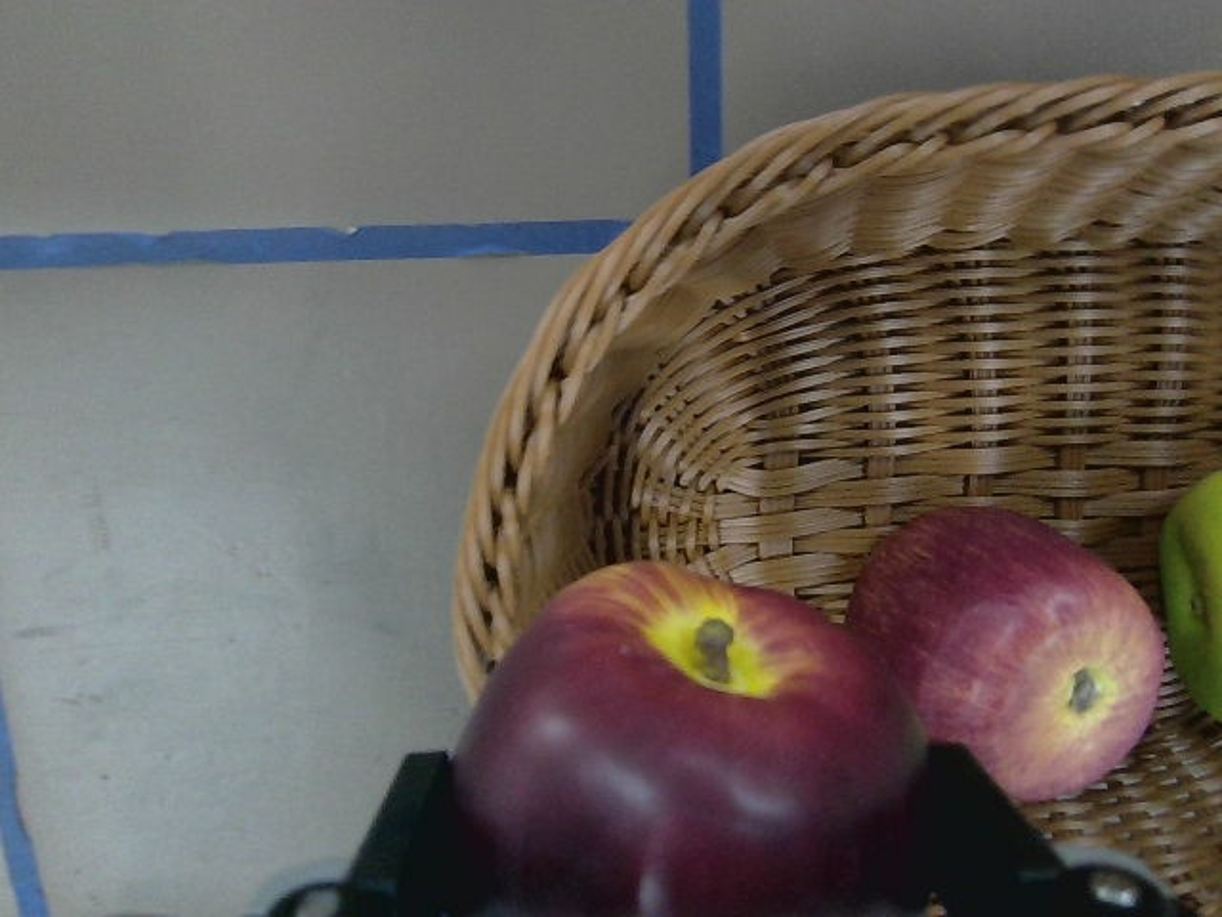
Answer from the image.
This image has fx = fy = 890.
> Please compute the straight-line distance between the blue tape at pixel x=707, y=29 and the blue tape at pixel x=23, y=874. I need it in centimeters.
Approximately 35.6 centimeters
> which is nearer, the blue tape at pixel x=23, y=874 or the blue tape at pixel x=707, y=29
The blue tape at pixel x=707, y=29
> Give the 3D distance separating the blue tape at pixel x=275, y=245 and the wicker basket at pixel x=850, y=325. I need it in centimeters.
Approximately 17.6 centimeters
